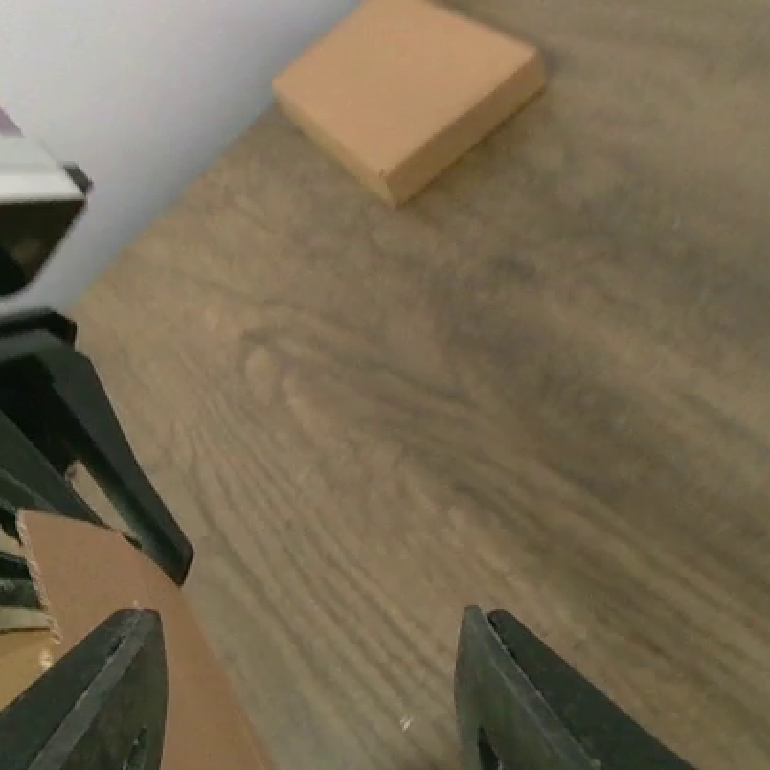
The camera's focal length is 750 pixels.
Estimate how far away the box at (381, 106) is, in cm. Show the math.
True span ≈ 14.1 cm
Opposite edges: (328, 151), (479, 24)
Span in pixels = √((479 - 328)² + (151 - 24)²) = 197 px
Distance = focal length · true span / span in pixels = 750 · 14.1 / 197 = 53.7 cm
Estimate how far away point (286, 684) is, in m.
0.38
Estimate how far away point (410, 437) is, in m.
0.42
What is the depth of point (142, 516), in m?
0.21
